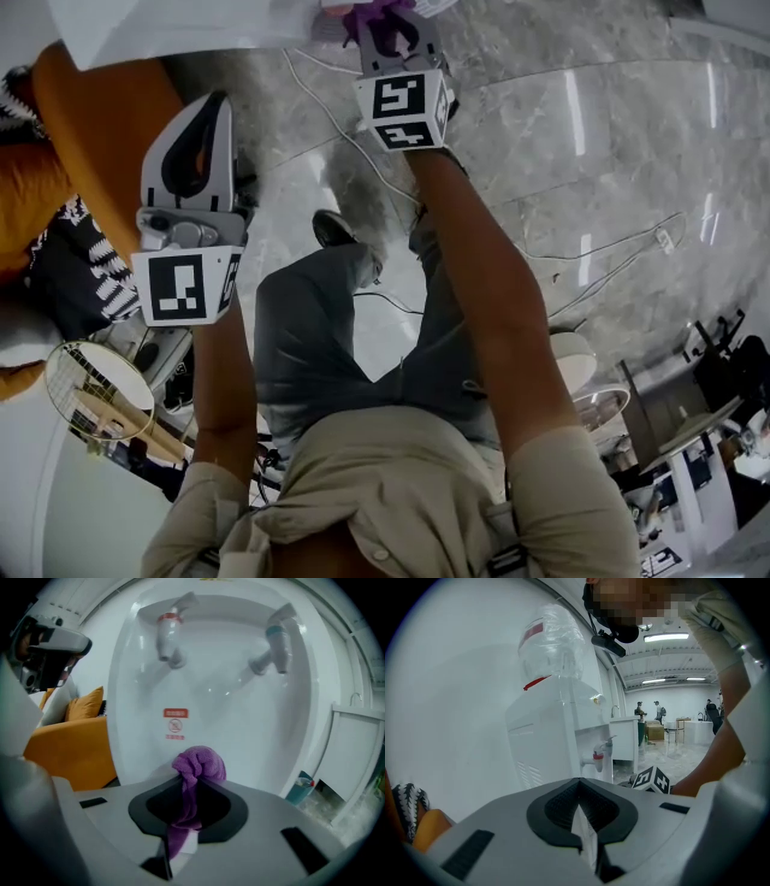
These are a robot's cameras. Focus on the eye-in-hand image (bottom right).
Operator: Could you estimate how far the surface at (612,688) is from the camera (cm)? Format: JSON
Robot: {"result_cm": 291.9}
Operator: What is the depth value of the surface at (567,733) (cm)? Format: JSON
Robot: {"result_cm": 13.3}
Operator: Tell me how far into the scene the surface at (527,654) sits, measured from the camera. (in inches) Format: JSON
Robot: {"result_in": 8.2}
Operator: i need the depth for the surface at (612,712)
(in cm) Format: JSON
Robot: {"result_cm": 169.6}
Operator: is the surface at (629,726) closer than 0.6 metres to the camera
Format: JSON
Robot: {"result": false}
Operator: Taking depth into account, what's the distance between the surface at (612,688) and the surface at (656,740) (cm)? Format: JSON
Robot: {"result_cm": 254.6}
